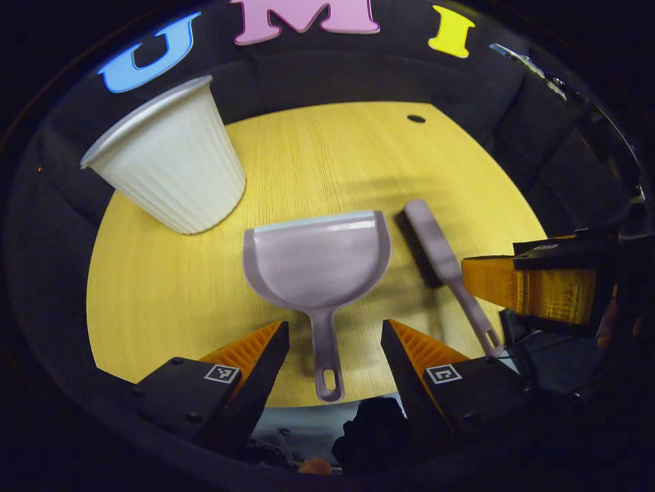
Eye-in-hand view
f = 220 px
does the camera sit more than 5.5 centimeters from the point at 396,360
Yes
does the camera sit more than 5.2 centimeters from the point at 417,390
Yes
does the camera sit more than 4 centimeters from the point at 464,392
Yes
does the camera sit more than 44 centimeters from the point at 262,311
No
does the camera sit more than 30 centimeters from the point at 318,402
No
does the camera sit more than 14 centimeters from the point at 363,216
Yes
